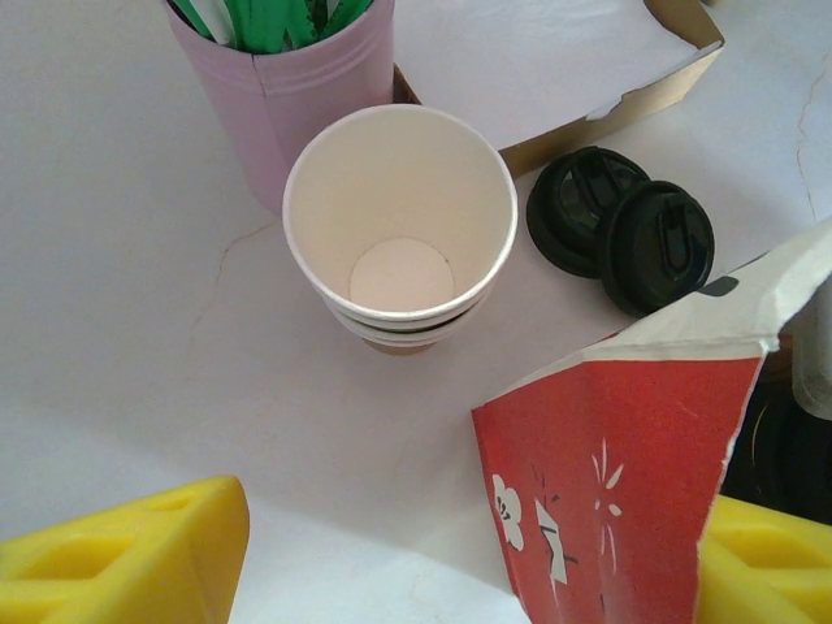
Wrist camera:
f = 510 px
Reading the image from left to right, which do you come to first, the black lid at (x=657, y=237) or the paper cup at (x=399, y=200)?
The paper cup.

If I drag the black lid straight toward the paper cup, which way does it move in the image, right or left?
Left.

